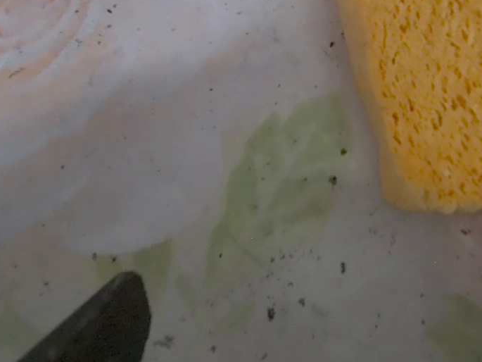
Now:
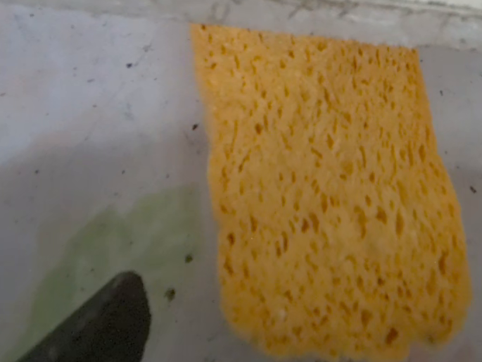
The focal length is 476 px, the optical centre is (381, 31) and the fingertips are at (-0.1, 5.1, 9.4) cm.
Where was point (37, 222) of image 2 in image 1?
[219, 129]
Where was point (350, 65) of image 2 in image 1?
out of view
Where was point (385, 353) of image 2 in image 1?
out of view
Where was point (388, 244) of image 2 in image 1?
out of view
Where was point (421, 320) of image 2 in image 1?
out of view
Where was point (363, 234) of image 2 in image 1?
out of view
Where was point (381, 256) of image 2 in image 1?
out of view
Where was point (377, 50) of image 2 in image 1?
out of view
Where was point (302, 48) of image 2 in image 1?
out of view
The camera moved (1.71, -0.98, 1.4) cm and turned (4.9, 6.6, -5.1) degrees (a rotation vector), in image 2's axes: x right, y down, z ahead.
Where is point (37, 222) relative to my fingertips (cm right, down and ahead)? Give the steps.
In image 1: (219, 129)
Lens distortion: small
With the camera's turn undone = (219, 129) rotated by (-4.9, -6.6, 5.1) degrees = (140, 160)
Parallax in x = 140 - 37 = 103 px
Pixels from centre = 140 - 381 = -241 px
Depth = (focal length · move right - pixels from centre · move ahead) / parallax = (476 · 1.71 - (-241) · 1.4) / 103 = (813.96 - (-337.4)) / 103 = 1151.36 / 103 = 11.2 cm
Right of the camera ≈ -8.1 cm
Down from the camera ≈ 4.2 cm
From the fingertips = (right, down, depth) - fingertips = (-8.1, 4.2, 11.2) - (-0.1, 5.1, 9.4) = (-8.0, -0.9, 1.8) cm
Between the fingers? no
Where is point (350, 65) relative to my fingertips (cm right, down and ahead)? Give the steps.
In image 1: out of view, so can't triangulate
Depth ≈ 10.7 cm
Right of the camera = (x - centre x) · depth / focal length = (350 - 381) · 10.7 / 476 = -0.7 cm
Down from the camera = (y - centre y) · depth / focal length = (65 - 31) · 10.7 / 476 = 0.8 cm
From the fingertips = (right, down, depth) - fingertips = (-0.7, 0.8, 10.7) - (-0.1, 5.1, 9.4) = (-0.6, -4.3, 1.3) cm
Between the fingers? no
